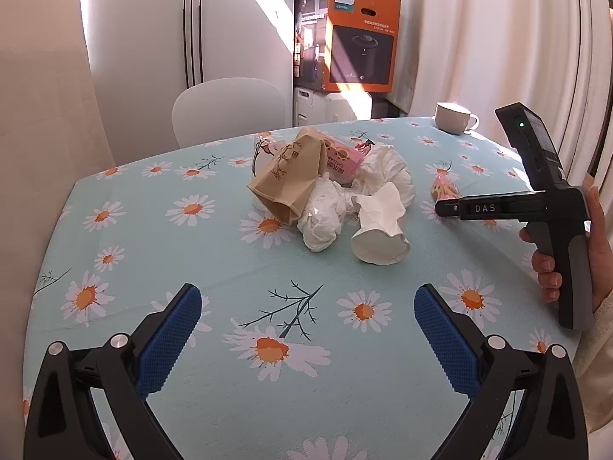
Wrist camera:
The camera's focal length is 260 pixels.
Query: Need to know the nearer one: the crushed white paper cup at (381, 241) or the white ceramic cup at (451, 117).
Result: the crushed white paper cup
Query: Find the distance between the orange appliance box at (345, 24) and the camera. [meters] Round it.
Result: 0.90 meters
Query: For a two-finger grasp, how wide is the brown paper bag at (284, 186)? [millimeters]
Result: 47 millimeters
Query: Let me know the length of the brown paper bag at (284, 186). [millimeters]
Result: 79 millimeters
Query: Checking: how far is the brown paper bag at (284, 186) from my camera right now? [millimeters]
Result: 245 millimeters
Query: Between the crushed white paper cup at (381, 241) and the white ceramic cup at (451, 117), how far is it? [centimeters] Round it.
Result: 55 centimeters
